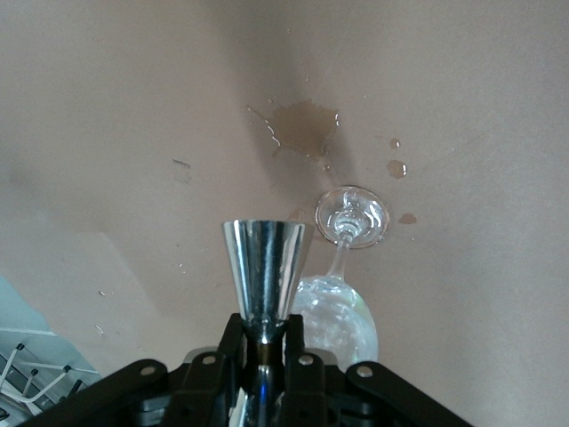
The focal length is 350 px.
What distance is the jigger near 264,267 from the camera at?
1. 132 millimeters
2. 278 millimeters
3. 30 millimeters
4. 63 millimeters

1.

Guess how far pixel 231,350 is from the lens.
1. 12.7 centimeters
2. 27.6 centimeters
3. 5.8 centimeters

1.

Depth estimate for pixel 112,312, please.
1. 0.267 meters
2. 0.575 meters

2.

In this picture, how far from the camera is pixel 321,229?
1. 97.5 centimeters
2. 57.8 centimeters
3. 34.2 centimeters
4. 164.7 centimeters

3.

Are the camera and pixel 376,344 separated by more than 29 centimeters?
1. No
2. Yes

1.

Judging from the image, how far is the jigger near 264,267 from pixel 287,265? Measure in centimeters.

0.9 centimeters.

